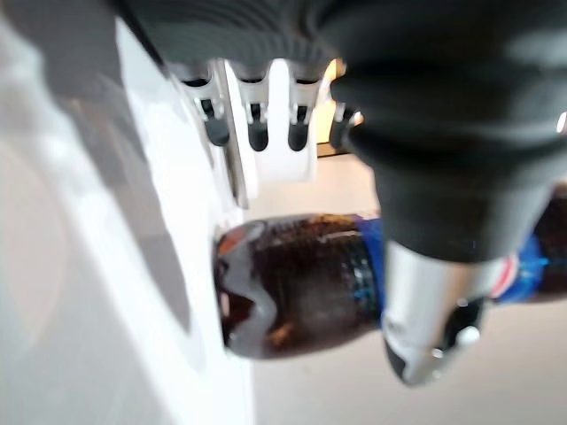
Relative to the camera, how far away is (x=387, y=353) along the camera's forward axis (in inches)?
4.17

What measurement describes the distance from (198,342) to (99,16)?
111mm

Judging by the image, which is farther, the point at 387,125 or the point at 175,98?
the point at 175,98

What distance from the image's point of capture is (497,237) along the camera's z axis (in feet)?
0.206

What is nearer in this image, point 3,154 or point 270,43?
point 3,154

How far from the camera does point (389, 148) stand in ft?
0.205

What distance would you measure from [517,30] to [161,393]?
0.112 meters

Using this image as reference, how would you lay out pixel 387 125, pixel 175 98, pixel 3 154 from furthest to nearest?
pixel 175 98 > pixel 387 125 > pixel 3 154

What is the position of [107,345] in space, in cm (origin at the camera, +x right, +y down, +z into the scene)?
(-3.7, 2.4, 5.6)

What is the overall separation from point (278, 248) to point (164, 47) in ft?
0.317

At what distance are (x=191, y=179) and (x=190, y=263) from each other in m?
0.041

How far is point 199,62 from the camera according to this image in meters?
0.095

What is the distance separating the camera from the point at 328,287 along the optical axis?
13.7cm

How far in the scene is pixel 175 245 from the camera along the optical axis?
10.0 cm

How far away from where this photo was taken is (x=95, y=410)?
51mm

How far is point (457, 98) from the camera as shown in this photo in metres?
0.049

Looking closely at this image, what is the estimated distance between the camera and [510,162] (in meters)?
0.053

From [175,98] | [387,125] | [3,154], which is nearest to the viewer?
[3,154]

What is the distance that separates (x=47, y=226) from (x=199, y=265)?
0.087m

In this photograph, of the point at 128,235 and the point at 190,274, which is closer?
the point at 128,235

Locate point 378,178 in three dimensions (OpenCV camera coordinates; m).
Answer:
(0.022, -0.012, 0.069)

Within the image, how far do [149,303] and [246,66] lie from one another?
0.083 meters

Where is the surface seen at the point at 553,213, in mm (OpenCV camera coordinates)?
(127, -7, 133)
